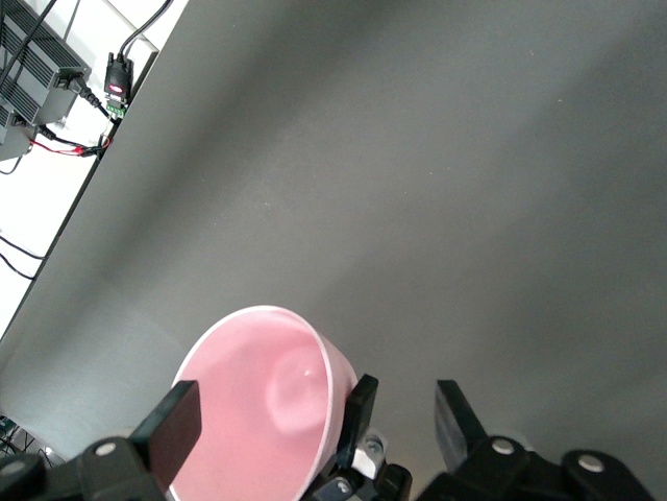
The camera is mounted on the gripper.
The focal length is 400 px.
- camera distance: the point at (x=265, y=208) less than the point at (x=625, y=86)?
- No
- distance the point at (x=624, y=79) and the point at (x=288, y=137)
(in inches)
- 15.6 inches
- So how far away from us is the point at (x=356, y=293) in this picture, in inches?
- 25.0 inches
